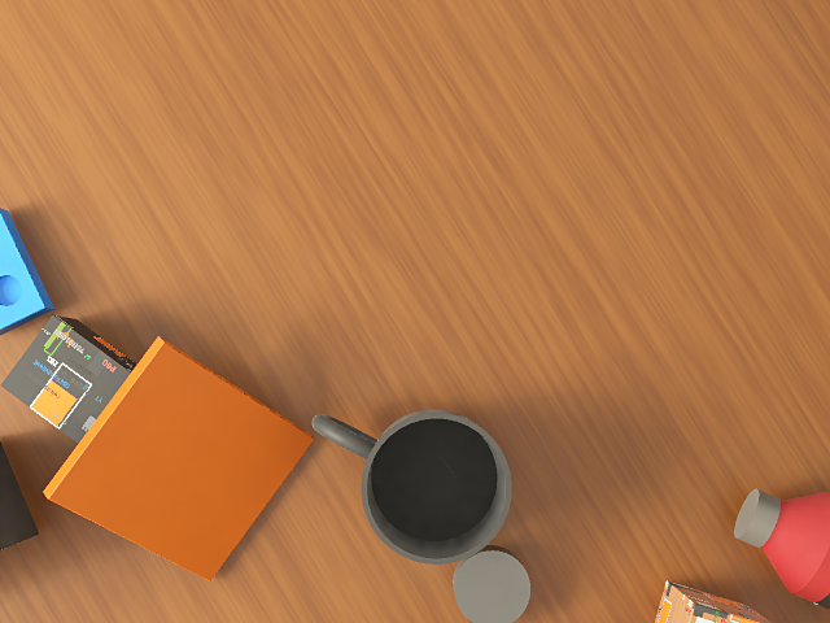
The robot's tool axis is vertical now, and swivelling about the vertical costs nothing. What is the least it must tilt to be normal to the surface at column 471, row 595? 0°
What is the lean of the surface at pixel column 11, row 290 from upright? 90°
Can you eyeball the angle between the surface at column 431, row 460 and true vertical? 90°
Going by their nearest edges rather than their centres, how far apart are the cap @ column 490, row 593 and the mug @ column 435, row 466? 0.8 cm
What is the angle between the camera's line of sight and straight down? 3°
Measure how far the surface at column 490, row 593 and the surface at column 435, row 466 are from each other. 7.9 cm
